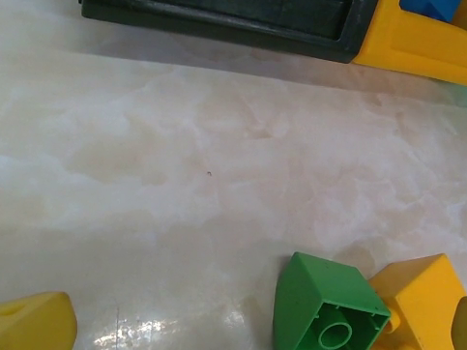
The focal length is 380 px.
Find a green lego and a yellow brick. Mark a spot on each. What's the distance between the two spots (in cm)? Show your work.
Green lego: at (330, 316), depth ≈ 13.6 cm
Yellow brick: at (423, 290), depth ≈ 15.0 cm
Offset in the image plane ≈ 4.0 cm
Depth offset = 15.0 - 13.6 = 1.4 cm
Total distance = √(offset in the image plane² + depth offset²) = √(4.0² + 1.4²) = 4.2 cm
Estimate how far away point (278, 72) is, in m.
0.197
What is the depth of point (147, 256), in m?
0.135
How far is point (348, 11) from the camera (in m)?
0.166
